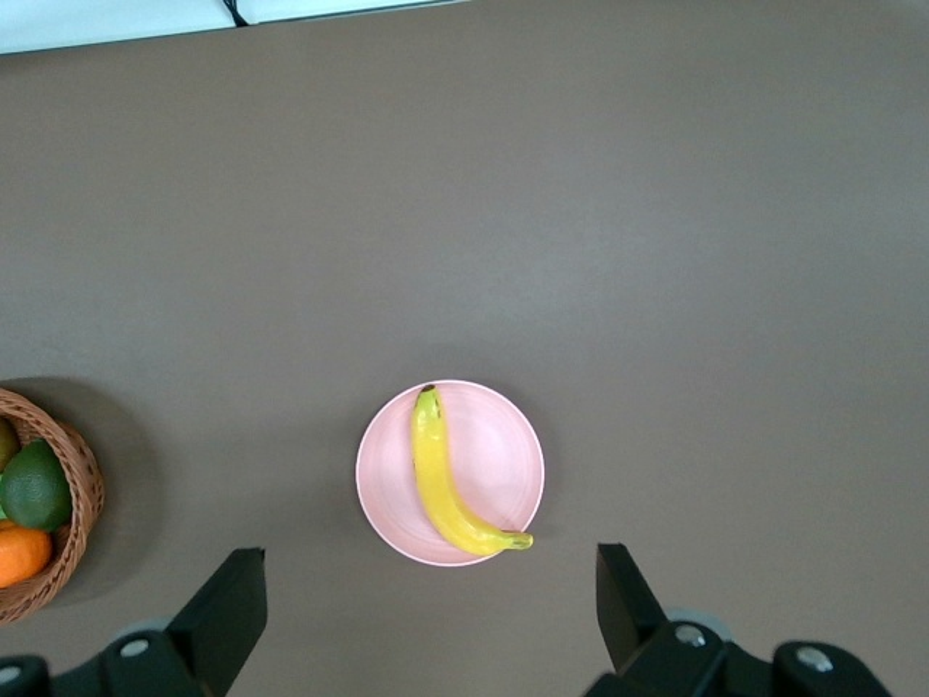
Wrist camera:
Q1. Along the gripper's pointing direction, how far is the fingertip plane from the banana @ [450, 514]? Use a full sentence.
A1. The forward distance from the fingertips along the gripper's axis to the banana @ [450, 514] is 395 millimetres.

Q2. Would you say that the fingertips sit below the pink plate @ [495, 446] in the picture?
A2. Yes.

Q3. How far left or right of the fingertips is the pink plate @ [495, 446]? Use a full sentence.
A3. Lining my fingers up with the pink plate @ [495, 446] takes a sideways move of 44 millimetres to the right.

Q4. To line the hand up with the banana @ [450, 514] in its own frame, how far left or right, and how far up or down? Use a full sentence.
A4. The in-plane displacement from the gripper axis to the banana @ [450, 514] amounts to 3 millimetres to the left and 154 millimetres down.

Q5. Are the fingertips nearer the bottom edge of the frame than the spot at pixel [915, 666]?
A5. No.

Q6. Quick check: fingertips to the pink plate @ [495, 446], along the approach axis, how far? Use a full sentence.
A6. Along where the gripper points, the separation between its tips and the pink plate @ [495, 446] is 430 millimetres.

